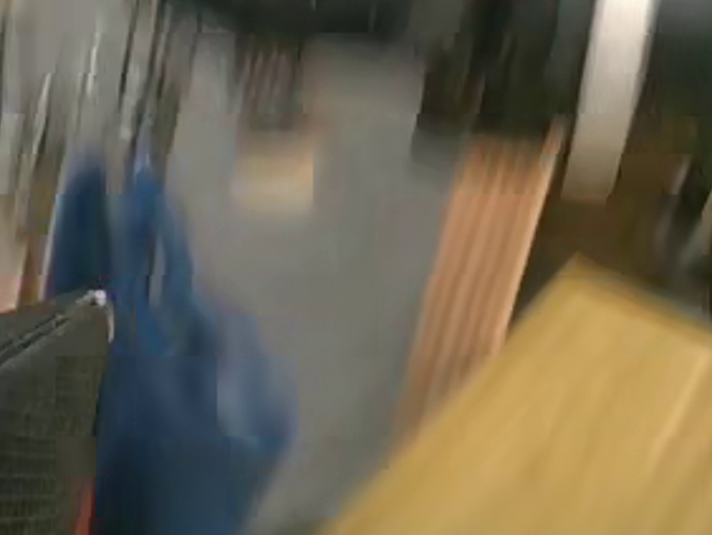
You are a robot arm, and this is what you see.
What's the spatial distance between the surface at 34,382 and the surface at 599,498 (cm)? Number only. 38.2
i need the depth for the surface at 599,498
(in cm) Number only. 43.0
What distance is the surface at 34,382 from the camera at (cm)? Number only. 8.3
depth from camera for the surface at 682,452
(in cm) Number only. 46.8
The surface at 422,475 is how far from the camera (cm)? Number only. 41.5
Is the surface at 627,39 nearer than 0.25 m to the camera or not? Yes.
